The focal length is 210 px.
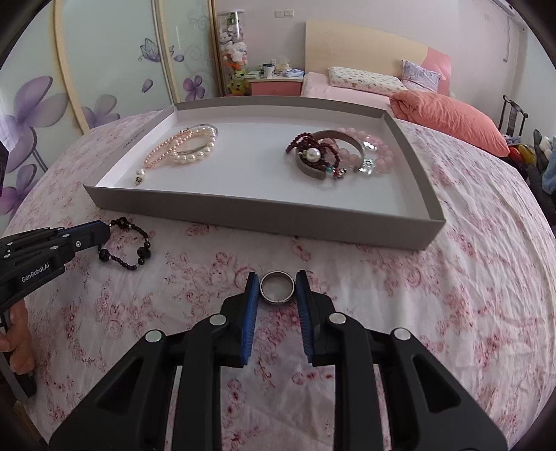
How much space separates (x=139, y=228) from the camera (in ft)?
0.519

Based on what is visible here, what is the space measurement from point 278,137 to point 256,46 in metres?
2.093

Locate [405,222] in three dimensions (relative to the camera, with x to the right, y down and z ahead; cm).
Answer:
(7.9, -0.2, 11.6)

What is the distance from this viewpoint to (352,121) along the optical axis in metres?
0.255

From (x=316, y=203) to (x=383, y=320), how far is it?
103 millimetres

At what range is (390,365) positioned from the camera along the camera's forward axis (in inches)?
2.17

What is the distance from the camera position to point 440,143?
25.8cm

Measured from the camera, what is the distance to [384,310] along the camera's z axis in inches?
4.48

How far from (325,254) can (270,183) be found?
8.3 centimetres

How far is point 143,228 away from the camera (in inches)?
6.33

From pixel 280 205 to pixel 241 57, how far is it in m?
2.110

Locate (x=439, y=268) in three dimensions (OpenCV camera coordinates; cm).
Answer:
(12.4, 3.3, 12.8)

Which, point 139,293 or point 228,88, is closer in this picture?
point 139,293

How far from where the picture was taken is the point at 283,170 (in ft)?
0.654

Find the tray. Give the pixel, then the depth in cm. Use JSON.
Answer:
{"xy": [264, 219], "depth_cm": 13.9}

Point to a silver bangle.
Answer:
[277, 286]

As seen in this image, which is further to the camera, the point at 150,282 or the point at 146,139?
the point at 146,139

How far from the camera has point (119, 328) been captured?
0.105 meters

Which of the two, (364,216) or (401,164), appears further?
(401,164)

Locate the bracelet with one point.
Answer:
[139,246]
